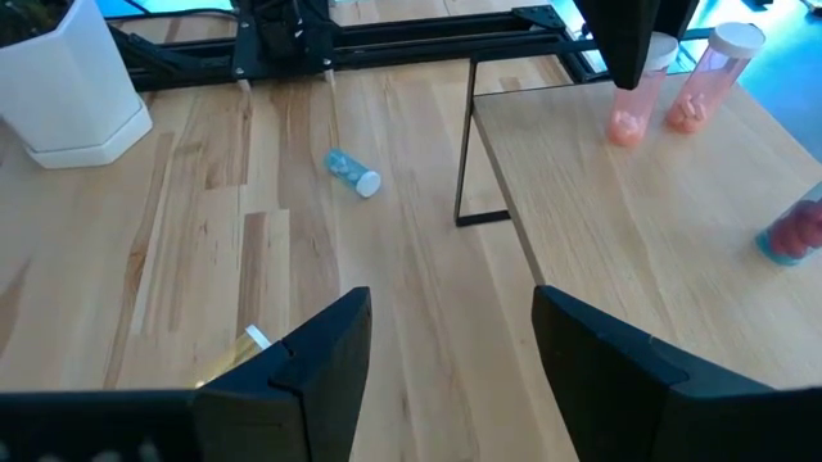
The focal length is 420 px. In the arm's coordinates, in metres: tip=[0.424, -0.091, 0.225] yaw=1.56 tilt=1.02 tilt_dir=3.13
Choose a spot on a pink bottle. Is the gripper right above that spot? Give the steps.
Pink bottle: pixel (737, 39)
Where the gripper would land: (432, 457)
Gap right in the picture ≈ 0.163 m
Gap up in the picture ≈ 0.169 m
Picture right, in the arm's axes = (cos(yaw), sin(yaw)) = (cos(1.56), sin(1.56)) = (0.011, 1.000)
Picture up, in the arm's axes = (-sin(yaw), cos(yaw)) = (-1.000, 0.011)
Move = gap right · picture right + gap up · picture up = 0.163 · (0.011, 1.000) + 0.169 · (-1.000, 0.011) = (-0.167, 0.165) m
Goal = tip + move = (0.424, -0.091) + (-0.167, 0.165) = (0.257, 0.074) m
Distance to move = √((-0.167)² + 0.165²) = 0.235 m
Lined up (within 0.02 m)? 0.235 ≥ 0.02, so no
